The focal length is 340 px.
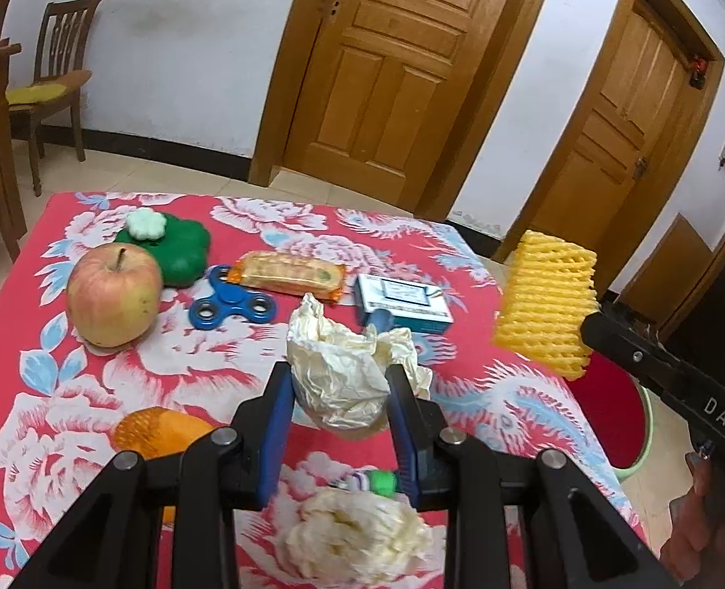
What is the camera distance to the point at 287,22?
102.0 cm

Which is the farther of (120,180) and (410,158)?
(410,158)

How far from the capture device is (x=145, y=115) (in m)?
1.254

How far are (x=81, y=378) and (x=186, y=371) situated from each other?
0.081m

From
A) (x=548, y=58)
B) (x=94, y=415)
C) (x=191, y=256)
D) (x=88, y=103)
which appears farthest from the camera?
(x=88, y=103)

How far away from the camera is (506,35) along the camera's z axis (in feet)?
3.451

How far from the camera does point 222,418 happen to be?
19.3 cm

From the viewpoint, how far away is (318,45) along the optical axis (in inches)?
51.64

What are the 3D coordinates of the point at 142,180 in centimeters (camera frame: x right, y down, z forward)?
(-102.1, -52.8, 127.4)

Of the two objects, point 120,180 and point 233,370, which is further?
point 120,180

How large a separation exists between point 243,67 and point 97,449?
4.962 feet

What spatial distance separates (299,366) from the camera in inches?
4.41

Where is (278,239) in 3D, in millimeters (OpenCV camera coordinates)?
(-89, -58, 349)

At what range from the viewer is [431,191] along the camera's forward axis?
1.638 metres

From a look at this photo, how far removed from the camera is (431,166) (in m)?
1.653

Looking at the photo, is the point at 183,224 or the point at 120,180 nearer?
the point at 183,224

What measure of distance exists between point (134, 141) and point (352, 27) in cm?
124.6

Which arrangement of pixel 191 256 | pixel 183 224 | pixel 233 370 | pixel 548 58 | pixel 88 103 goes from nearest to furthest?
pixel 233 370, pixel 191 256, pixel 183 224, pixel 548 58, pixel 88 103

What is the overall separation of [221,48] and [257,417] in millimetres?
1582

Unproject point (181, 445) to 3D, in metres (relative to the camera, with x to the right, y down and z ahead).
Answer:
(-0.096, 0.083, 0.151)

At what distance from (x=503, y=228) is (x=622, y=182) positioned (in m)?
0.998

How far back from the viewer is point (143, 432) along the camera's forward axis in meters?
0.145

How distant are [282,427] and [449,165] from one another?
159.8 cm
